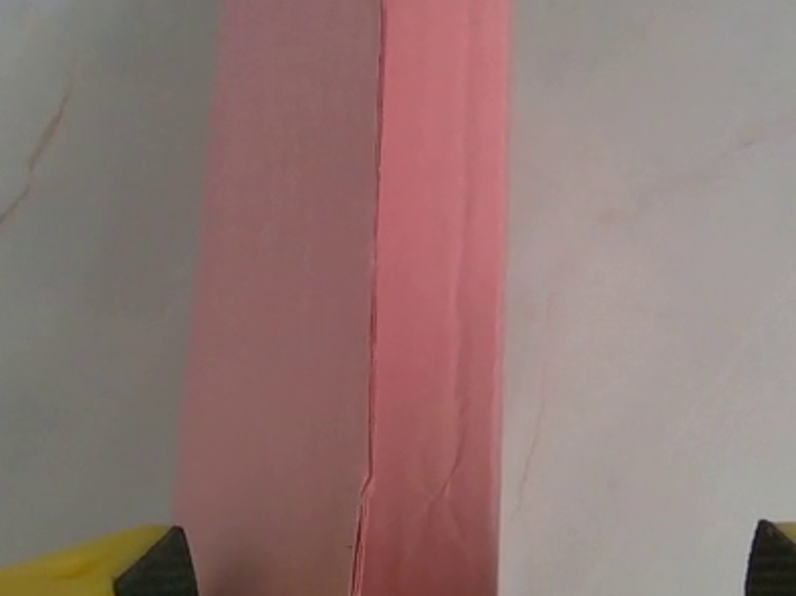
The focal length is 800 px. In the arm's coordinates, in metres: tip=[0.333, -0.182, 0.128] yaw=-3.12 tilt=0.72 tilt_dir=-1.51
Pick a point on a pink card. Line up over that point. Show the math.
Pink card: at (339, 482)
Going straight down, the gripper lands at: (472, 564)
Gap right in the picture ~ -0.017 m
Gap up in the picture ~ 0.010 m
Picture right, in the arm's axes = (cos(yaw), sin(yaw)) = (cos(-3.12), sin(-3.12)) = (-1.000, -0.022)
Picture up, in the arm's axes = (-sin(yaw), cos(yaw)) = (0.022, -1.000)
Move = gap right * picture right + gap up * picture up = -0.017 * (-1.000, -0.022) + 0.010 * (0.022, -1.000) = (0.017, -0.010) m
Target = tip + move = (0.333, -0.182) + (0.017, -0.010) = (0.350, -0.192) m
Length of the move = sqrt(0.017**2 + (-0.010)**2) = 0.01972 m
Already lined up (within 0.02 m)? 0.01972 < 0.02, so yes
